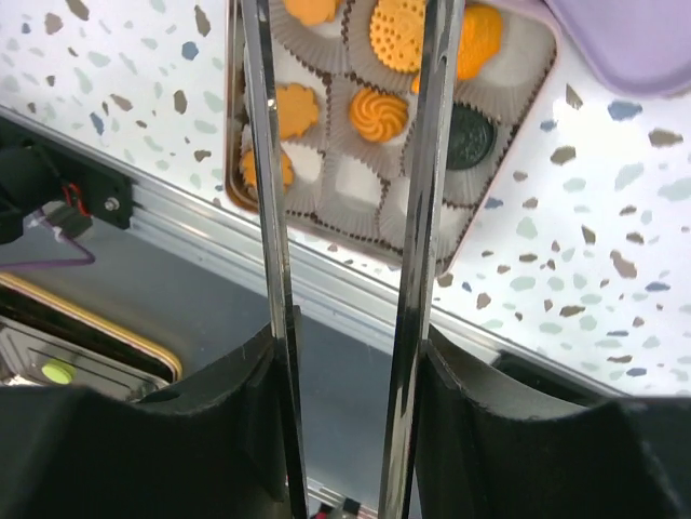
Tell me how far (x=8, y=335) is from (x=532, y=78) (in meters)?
0.760

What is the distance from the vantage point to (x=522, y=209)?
322 mm

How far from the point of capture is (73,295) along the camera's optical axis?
0.591 metres

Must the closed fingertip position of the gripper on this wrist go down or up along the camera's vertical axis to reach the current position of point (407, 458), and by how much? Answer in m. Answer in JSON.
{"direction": "down", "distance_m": 0.037}

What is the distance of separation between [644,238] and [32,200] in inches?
21.08

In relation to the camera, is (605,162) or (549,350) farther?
(549,350)

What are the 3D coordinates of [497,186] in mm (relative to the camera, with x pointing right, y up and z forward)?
(107, 59, 316)

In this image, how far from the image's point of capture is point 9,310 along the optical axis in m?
0.583

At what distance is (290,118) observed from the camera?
29.3 cm

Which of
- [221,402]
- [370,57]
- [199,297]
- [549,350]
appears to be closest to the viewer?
[221,402]

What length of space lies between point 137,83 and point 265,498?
37.0 centimetres

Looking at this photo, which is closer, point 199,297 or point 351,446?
point 199,297

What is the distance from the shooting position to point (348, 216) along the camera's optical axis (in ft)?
1.077

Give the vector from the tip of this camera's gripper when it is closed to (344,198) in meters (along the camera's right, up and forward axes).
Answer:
(-0.005, 0.069, 0.172)

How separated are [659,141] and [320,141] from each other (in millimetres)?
220

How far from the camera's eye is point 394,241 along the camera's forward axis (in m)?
0.331

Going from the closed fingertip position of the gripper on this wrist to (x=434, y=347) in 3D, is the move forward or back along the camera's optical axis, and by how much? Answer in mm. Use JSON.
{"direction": "back", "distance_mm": 47}

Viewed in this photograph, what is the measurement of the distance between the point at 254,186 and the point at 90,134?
20.1 cm

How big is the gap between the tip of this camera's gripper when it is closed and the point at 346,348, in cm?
34.5

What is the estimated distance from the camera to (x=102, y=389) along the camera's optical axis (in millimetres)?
670

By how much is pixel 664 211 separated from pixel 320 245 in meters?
0.274

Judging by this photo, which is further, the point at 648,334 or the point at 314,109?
the point at 648,334

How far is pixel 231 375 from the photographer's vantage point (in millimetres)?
85

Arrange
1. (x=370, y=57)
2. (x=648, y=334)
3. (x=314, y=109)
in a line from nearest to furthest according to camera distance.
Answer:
1. (x=370, y=57)
2. (x=314, y=109)
3. (x=648, y=334)

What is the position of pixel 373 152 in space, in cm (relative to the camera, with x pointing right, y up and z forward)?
(1.3, 8.0, 30.2)

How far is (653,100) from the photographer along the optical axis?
0.252 metres

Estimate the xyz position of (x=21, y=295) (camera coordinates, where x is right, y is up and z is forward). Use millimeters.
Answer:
(-469, -42, 590)
